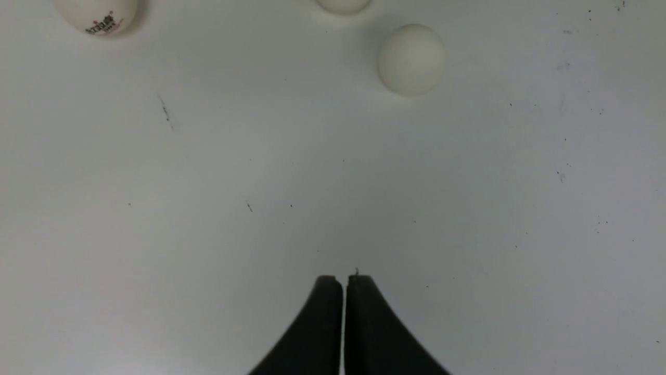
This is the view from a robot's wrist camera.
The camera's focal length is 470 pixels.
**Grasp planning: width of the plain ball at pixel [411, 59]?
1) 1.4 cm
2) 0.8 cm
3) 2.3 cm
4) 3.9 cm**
4)

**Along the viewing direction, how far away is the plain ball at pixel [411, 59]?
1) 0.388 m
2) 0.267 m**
2)

